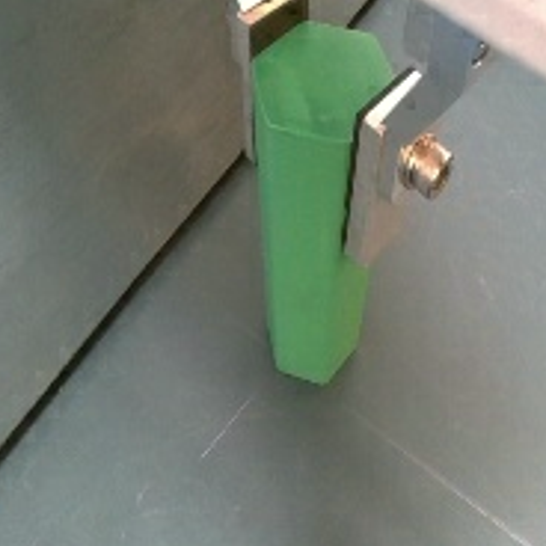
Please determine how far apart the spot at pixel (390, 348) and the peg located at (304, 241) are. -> 0.074 m
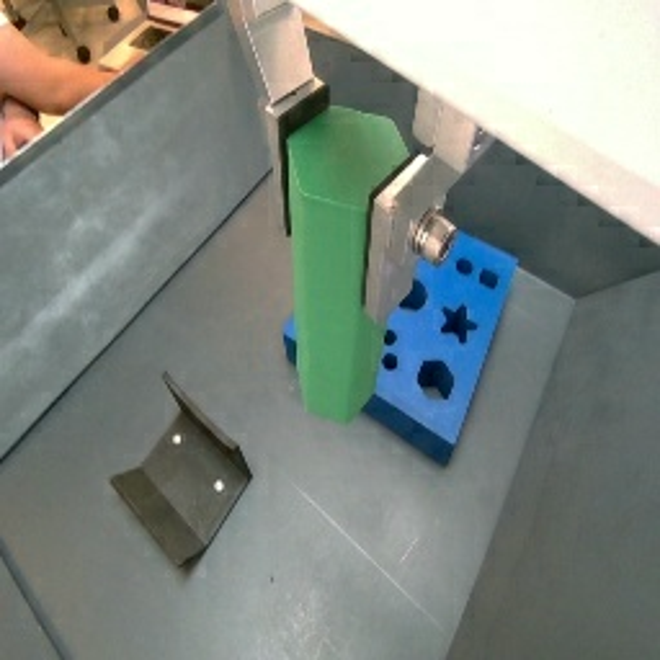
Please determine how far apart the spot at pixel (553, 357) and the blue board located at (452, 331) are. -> 0.133 m
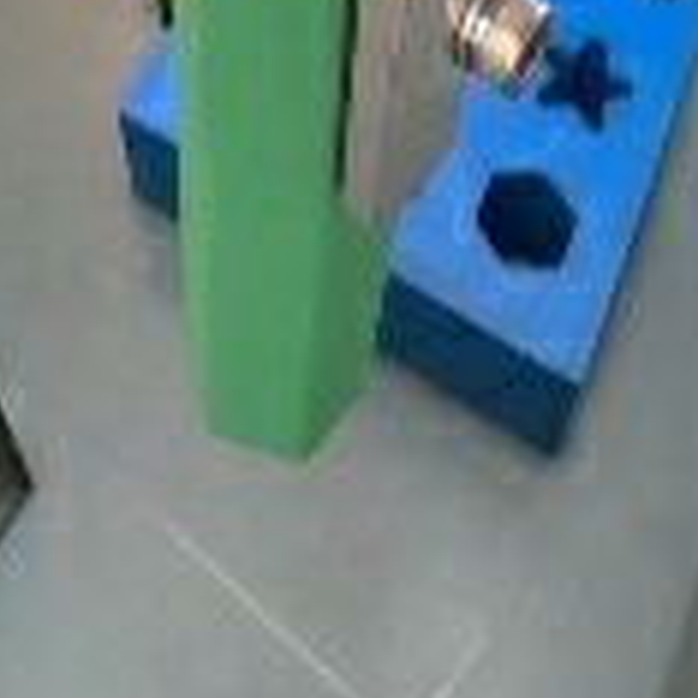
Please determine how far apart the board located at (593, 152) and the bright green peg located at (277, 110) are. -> 0.327 m
